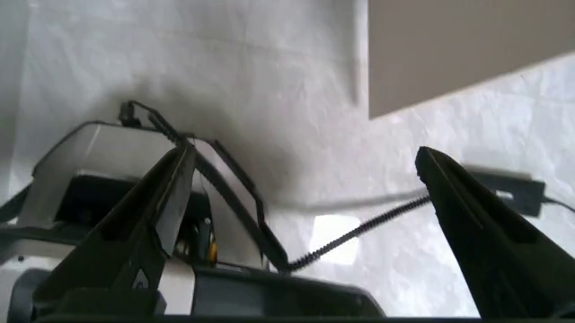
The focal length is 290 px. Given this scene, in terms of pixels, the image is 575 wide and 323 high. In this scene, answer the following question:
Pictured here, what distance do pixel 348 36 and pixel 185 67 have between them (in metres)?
0.445

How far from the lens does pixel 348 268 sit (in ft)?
2.662

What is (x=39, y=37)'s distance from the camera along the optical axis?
79.1cm

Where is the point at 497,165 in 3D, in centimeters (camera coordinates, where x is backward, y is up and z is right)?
(-79.1, -1.3, 56.5)

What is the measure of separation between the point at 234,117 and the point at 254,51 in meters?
0.187

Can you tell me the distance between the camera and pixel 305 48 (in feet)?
2.600

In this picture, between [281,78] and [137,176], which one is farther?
[281,78]

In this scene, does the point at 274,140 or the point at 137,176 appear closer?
the point at 137,176

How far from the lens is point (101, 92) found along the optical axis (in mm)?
797

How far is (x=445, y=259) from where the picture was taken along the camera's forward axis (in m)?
0.805

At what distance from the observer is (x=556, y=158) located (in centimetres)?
78.8

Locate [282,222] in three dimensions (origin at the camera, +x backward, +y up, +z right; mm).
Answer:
(-811, -169, -13)

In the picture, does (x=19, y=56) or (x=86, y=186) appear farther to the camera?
(x=19, y=56)

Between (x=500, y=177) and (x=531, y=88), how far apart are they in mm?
258

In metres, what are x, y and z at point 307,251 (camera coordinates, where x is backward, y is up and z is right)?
(-0.816, -0.252, 0.056)

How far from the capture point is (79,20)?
2.592 feet

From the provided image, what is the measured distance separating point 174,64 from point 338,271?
2.363 feet

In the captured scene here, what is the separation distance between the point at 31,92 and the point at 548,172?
1417 mm

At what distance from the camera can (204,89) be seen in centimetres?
79.5

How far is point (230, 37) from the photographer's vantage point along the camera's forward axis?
0.792m

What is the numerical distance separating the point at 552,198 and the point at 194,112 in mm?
993
